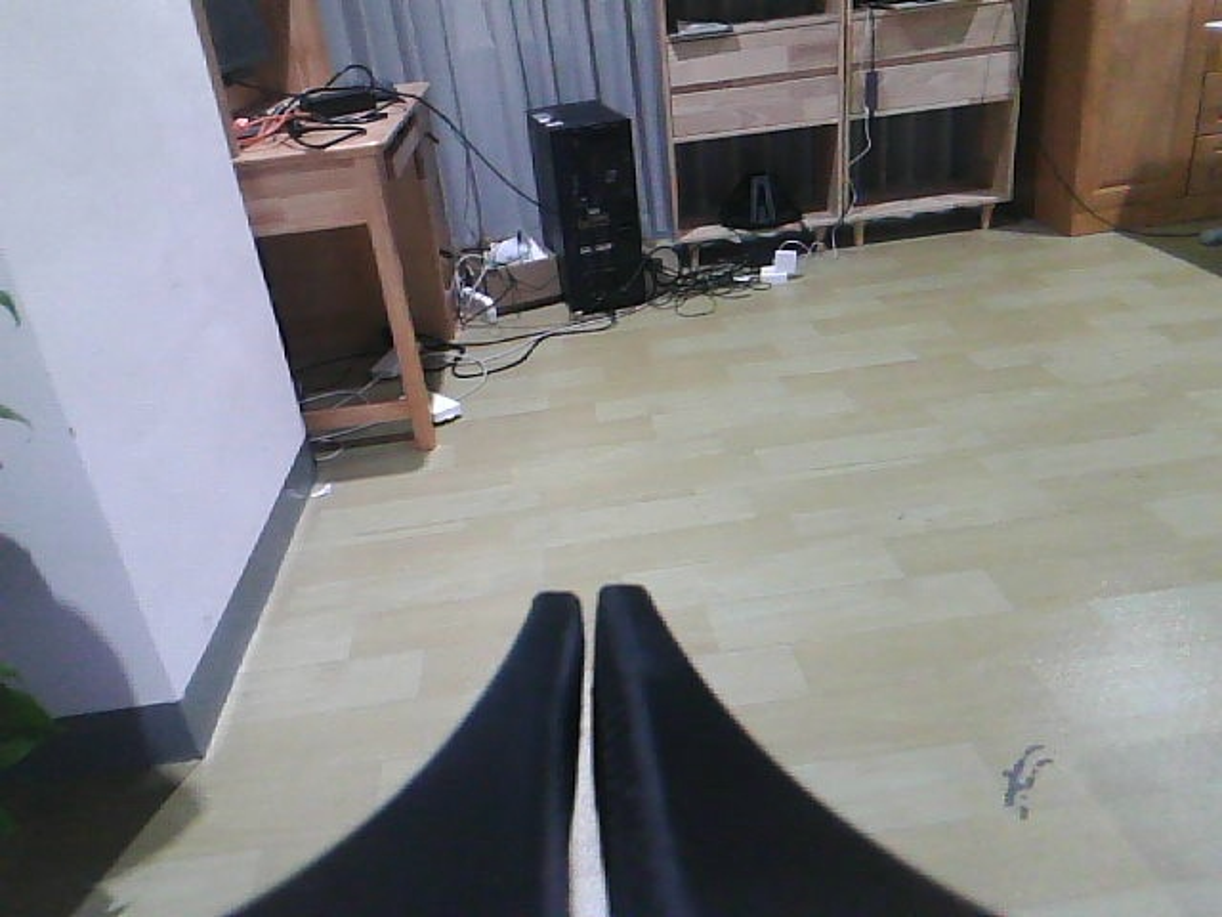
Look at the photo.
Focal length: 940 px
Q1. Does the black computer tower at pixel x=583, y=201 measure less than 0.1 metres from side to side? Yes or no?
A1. No.

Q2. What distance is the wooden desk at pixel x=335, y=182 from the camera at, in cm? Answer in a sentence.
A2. The z-distance from the camera to the wooden desk at pixel x=335, y=182 is 200.3 centimetres.

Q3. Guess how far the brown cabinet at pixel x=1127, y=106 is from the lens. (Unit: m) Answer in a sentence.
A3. Looking through the camera, the brown cabinet at pixel x=1127, y=106 is about 3.027 metres away.

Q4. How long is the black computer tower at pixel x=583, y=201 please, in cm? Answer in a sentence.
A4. Tip to tip, the black computer tower at pixel x=583, y=201 measures about 65.8 centimetres.

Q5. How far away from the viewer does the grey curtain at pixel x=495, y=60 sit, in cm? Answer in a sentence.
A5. The grey curtain at pixel x=495, y=60 appears at a camera distance of 335.8 centimetres.

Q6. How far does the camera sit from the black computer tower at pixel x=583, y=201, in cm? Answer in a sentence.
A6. From the lens, the black computer tower at pixel x=583, y=201 is about 287.6 centimetres away.

